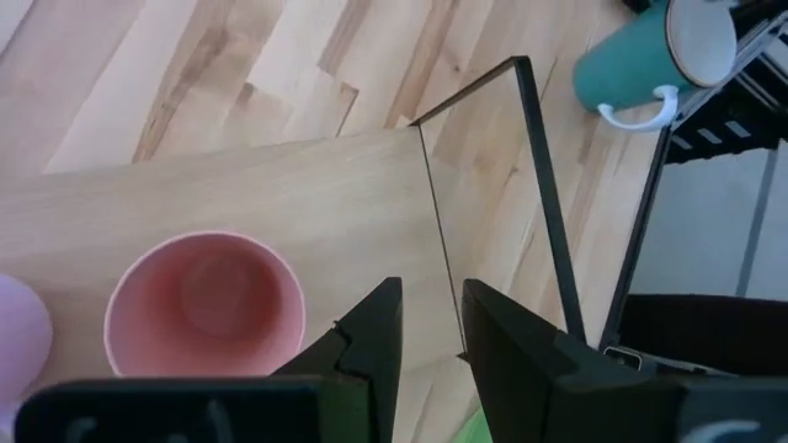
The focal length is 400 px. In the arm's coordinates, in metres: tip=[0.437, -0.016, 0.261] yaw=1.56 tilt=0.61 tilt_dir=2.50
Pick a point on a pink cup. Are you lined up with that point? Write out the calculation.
Pink cup: at (202, 302)
Where the gripper would land if it went straight down: (307, 284)
Offset right in the picture ≈ -0.071 m
Offset up in the picture ≈ -0.012 m
Picture right, in the arm's axes = (cos(yaw), sin(yaw)) = (cos(1.56), sin(1.56)) = (0.011, 1.000)
Picture up, in the arm's axes = (-sin(yaw), cos(yaw)) = (-1.000, 0.011)
Move = offset right × picture right + offset up × picture up = -0.071 × (0.011, 1.000) + (-0.012) × (-1.000, 0.011) = (0.011, -0.071) m
New position = tip + move = (0.437, -0.016) + (0.011, -0.071) = (0.448, -0.087) m
Length of the move = √(0.011² + (-0.071)²) = 0.072 m
Lined up (within 0.02 m)? 0.072 ≥ 0.02, so no
